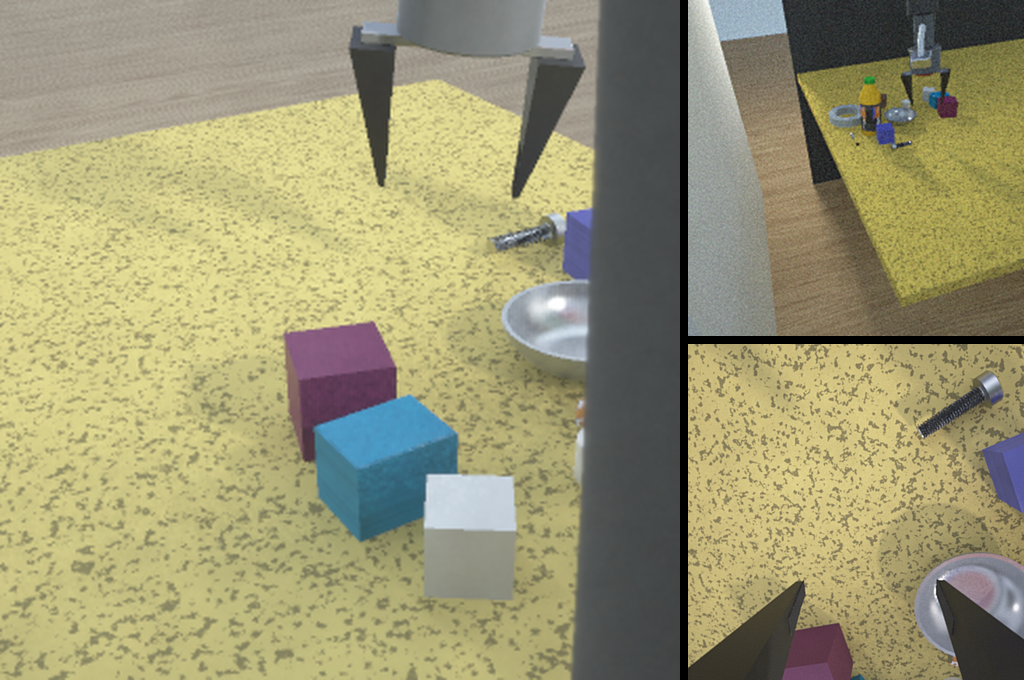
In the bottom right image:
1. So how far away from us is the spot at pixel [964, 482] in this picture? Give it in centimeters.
It's roughly 21.2 cm from the lens.
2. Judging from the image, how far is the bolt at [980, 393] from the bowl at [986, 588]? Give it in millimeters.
approx 158 mm
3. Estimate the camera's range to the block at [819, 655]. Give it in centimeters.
It's about 23.0 cm away.
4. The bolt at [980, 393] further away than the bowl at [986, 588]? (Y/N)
N
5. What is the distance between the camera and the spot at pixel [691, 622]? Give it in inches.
The spot at pixel [691, 622] sits about 11.5 in away.
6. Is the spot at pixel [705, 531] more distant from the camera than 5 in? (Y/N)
Y
